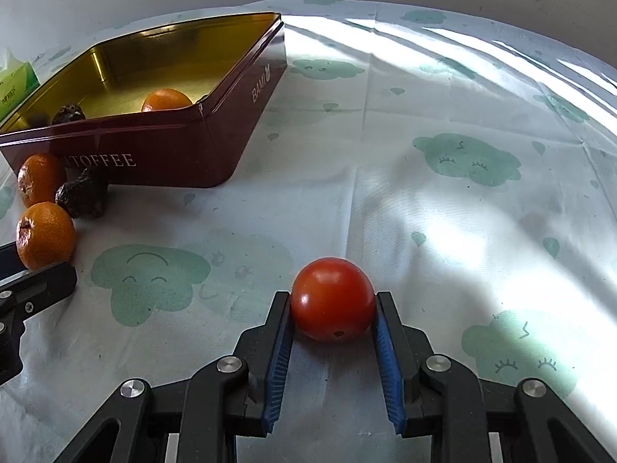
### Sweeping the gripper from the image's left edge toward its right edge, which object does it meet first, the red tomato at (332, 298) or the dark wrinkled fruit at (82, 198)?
the dark wrinkled fruit

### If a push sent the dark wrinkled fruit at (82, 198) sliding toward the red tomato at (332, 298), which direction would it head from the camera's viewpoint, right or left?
right

